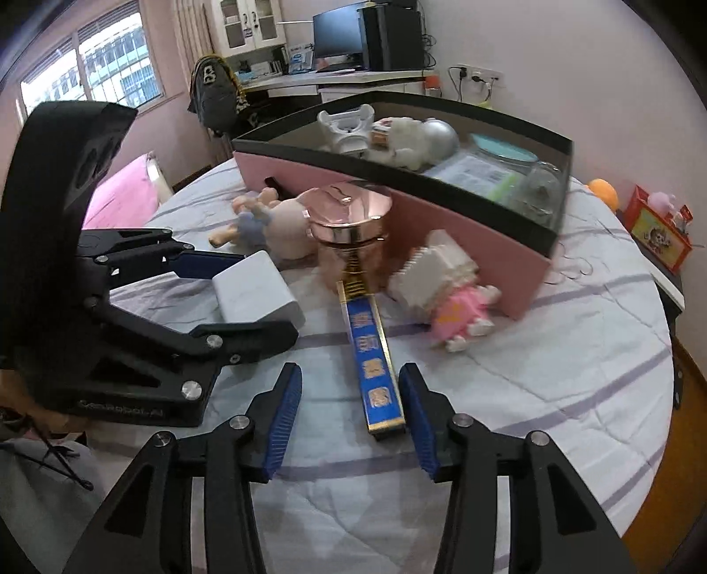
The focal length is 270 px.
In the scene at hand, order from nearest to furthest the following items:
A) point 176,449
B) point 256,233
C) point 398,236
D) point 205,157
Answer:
point 176,449 < point 398,236 < point 256,233 < point 205,157

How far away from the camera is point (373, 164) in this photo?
134 mm

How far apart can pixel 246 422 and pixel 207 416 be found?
59 millimetres

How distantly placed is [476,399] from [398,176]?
11.5cm

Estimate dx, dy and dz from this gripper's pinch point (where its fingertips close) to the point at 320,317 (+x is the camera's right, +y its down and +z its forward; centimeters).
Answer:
(-1.6, -2.9, 1.8)

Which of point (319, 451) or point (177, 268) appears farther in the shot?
point (177, 268)

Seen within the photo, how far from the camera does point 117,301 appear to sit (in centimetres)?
17.5

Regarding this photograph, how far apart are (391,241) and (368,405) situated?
101 mm

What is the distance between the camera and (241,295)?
0.444ft

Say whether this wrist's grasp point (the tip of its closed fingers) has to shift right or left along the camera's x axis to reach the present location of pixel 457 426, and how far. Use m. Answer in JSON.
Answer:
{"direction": "right", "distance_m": 0.032}

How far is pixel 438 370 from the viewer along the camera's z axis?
119 millimetres

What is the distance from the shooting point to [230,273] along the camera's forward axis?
14.7 centimetres

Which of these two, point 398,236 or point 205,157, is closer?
point 398,236

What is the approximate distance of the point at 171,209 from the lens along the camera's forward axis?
26.0cm

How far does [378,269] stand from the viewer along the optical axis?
0.483ft

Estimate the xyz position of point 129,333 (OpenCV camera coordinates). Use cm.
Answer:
(-8.5, 1.2, 8.1)

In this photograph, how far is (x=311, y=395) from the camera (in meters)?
0.120

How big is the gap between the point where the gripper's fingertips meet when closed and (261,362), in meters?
0.046

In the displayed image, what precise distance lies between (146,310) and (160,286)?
23 millimetres

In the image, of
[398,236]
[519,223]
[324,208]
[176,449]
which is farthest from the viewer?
[398,236]

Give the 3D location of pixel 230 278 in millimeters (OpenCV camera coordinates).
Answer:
(-66, -14, 144)

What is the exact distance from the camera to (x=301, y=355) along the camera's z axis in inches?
5.26

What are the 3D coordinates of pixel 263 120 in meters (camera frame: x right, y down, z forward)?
(-0.575, -1.230, 1.472)

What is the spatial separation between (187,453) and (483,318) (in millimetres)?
123

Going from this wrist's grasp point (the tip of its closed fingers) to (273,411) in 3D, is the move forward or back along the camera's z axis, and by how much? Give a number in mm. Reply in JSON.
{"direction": "back", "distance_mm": 45}

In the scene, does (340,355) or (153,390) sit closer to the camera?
(153,390)

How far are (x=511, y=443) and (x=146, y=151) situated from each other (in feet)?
9.274
